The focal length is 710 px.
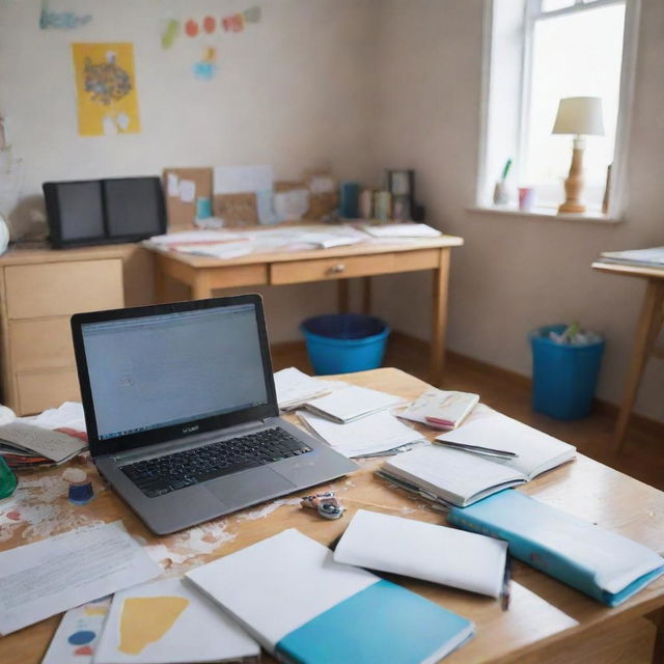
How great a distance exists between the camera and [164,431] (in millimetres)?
1159

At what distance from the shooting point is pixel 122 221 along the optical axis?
10.2 ft

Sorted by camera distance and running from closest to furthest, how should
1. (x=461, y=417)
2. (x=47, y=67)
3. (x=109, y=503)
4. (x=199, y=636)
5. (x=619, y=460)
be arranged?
(x=199, y=636), (x=109, y=503), (x=461, y=417), (x=619, y=460), (x=47, y=67)

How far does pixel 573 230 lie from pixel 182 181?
1.81 m

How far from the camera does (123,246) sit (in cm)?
304

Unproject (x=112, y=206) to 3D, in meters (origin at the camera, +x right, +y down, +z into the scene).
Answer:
(-0.95, -0.54, 3.07)

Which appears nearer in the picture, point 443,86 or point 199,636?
point 199,636

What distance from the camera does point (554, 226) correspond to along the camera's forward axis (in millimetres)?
2975

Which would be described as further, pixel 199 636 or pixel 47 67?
pixel 47 67

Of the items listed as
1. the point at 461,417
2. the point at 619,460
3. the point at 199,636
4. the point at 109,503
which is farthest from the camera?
the point at 619,460

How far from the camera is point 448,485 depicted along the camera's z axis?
1.02 m

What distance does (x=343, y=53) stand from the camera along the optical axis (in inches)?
145

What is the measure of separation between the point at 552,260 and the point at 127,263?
1.82 meters

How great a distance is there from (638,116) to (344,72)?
1.66m

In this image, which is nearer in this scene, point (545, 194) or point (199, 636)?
point (199, 636)

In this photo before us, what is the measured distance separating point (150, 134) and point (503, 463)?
270 cm

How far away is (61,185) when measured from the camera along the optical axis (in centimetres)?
296

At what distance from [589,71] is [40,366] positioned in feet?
8.25

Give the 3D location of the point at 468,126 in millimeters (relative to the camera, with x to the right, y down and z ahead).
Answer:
(637, -961, 3311)

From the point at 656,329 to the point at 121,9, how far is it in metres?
2.58

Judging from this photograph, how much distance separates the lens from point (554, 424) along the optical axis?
286 centimetres

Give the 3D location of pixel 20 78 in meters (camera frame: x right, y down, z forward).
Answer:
(-1.32, -1.08, 3.01)

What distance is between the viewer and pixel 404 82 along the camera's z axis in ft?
12.0
